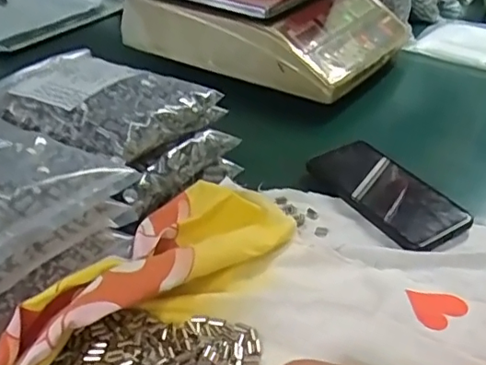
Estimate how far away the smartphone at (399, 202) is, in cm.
52.3
